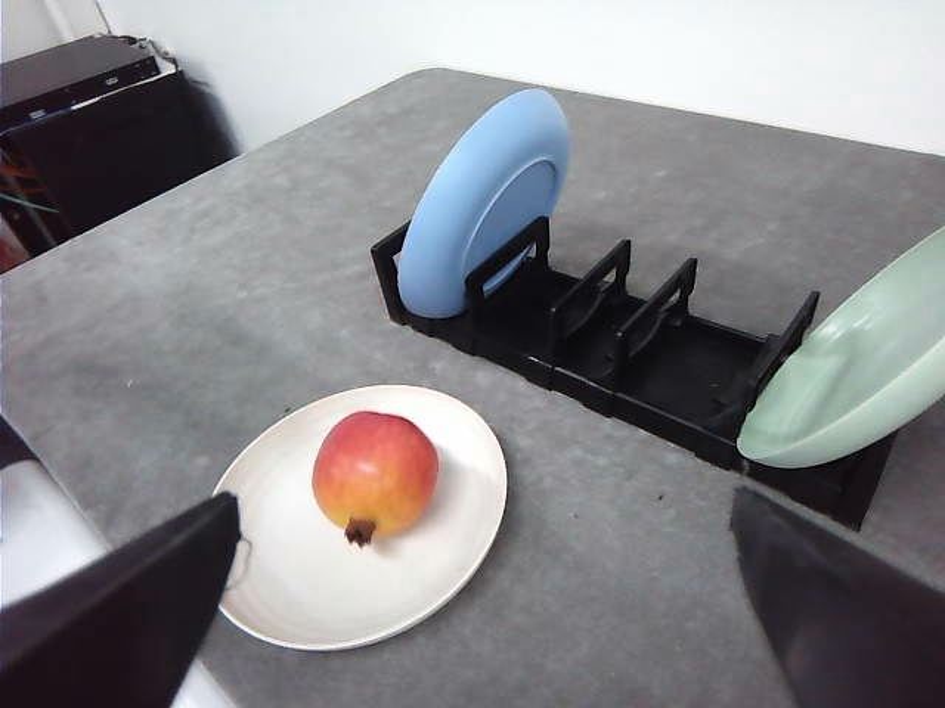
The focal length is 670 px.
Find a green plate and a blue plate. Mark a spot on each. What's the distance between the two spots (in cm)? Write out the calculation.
Green plate: at (867, 369), depth ≈ 42.8 cm
Blue plate: at (499, 177), depth ≈ 46.3 cm
Offset across the image ≈ 26.8 cm
Depth offset = 46.3 - 42.8 = 3.5 cm
Distance = √(offset across the image² + depth offset²) = √(26.8² + 3.5²) = 27.0 cm
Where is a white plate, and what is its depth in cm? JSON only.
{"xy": [306, 590], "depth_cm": 40.9}
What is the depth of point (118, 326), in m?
0.663
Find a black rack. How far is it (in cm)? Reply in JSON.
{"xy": [657, 368], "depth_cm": 50.6}
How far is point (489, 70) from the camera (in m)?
1.031
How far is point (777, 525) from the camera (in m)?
0.097
